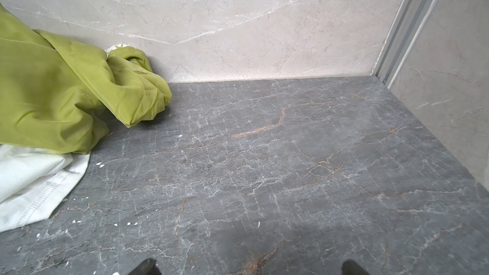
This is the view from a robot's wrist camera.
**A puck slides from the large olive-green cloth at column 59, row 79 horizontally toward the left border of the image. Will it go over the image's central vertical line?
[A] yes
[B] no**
B

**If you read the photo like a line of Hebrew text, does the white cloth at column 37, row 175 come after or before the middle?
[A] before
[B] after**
B

